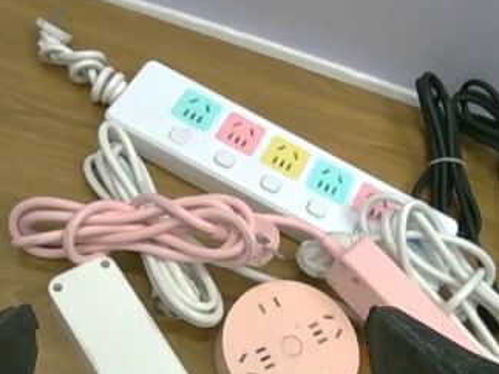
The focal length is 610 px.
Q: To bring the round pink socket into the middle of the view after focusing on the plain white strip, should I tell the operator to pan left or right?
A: right
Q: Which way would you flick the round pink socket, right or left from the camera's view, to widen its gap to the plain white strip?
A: right
